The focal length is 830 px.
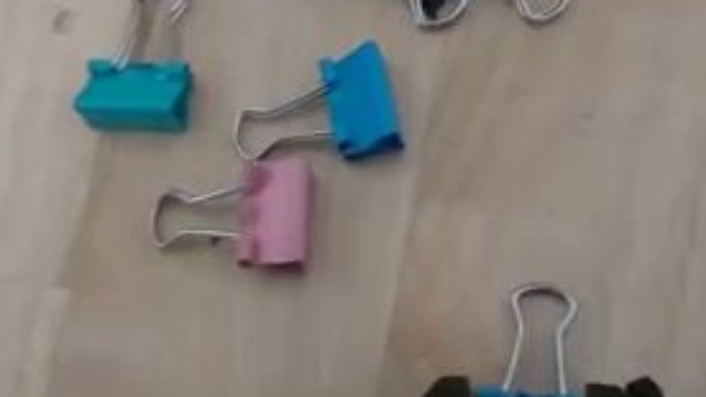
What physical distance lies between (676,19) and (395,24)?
38 mm

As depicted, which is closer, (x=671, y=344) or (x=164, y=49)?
(x=671, y=344)

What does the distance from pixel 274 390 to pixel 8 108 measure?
0.054 meters

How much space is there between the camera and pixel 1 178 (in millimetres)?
117

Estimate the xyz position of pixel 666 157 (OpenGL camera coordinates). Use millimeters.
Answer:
(40, 5, -104)

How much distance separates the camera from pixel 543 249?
10.3 cm

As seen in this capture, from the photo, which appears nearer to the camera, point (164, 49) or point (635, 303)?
point (635, 303)

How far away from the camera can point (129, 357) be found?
0.107 metres

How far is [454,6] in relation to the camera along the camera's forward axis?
11.5 cm

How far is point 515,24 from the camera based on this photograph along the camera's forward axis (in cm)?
11.3

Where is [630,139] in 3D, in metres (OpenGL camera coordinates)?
(0.036, 0.008, -0.106)

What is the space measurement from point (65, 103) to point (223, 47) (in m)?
0.023

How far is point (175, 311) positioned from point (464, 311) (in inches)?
1.46

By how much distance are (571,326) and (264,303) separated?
0.039 metres

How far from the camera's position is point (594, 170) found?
105 millimetres

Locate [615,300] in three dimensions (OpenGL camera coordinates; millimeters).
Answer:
(32, -13, -99)

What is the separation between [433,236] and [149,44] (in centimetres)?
4.8

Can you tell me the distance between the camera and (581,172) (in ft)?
0.347

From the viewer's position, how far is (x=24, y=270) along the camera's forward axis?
113 mm

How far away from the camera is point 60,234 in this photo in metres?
0.114
